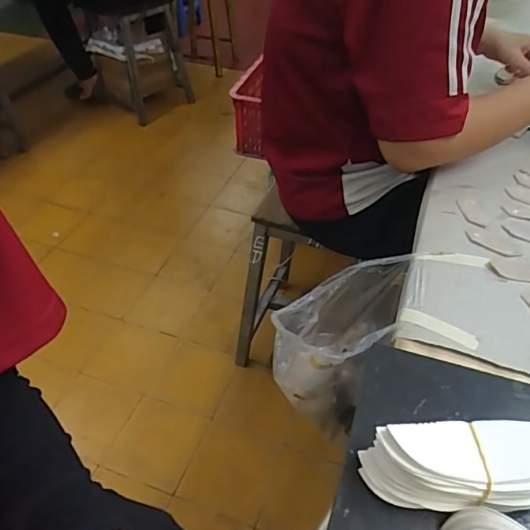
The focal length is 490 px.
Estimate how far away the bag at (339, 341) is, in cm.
69.7
